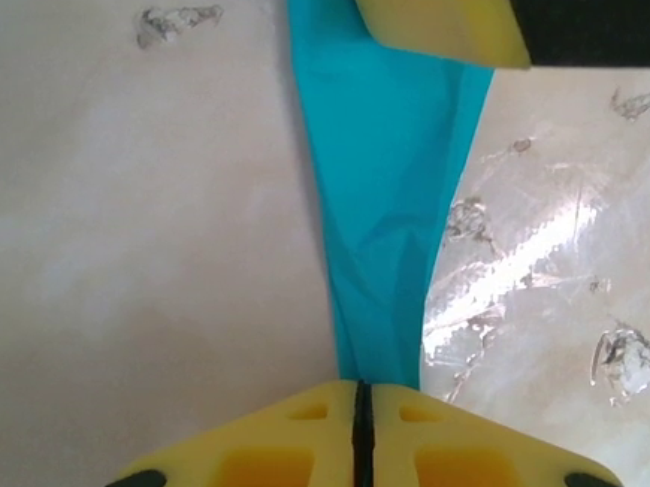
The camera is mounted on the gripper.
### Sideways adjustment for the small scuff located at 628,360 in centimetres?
The lateral shift required before the jaws line up with the small scuff located at 628,360 is 4.8 centimetres to the right.

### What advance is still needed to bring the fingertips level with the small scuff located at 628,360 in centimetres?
To be level with the small scuff located at 628,360, the gripper must still advance 1.3 centimetres.

